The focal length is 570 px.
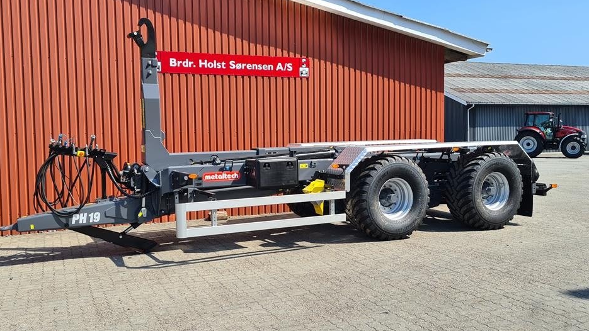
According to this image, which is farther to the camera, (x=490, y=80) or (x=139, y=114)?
(x=490, y=80)

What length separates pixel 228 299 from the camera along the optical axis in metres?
5.70

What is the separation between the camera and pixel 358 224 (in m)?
8.27

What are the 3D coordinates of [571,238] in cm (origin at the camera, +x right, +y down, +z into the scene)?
(418, 110, 849)

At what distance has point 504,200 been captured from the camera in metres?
9.45

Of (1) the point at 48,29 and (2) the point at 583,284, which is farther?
(1) the point at 48,29

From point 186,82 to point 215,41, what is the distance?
0.98 meters

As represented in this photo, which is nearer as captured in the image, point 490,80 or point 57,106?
point 57,106

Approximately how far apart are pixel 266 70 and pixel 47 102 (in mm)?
4069

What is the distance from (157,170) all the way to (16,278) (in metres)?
2.19

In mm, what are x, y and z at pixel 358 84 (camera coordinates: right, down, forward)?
(1364, -1735, 12122)

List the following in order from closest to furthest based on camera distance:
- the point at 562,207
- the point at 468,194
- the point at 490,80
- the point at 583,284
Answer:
the point at 583,284 < the point at 468,194 < the point at 562,207 < the point at 490,80

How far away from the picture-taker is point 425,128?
12930 mm

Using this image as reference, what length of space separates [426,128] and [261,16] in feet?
15.1

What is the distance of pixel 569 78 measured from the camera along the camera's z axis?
4234 cm

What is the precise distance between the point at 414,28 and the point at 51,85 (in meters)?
7.30

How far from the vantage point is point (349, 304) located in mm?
5441

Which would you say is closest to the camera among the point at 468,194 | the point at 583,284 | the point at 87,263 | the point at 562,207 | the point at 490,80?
the point at 583,284

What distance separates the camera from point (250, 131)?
11.2 meters

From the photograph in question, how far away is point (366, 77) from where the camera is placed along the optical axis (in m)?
12.2

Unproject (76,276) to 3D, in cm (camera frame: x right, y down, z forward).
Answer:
(-258, 131, 670)

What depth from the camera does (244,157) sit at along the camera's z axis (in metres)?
8.46

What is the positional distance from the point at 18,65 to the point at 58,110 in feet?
3.11
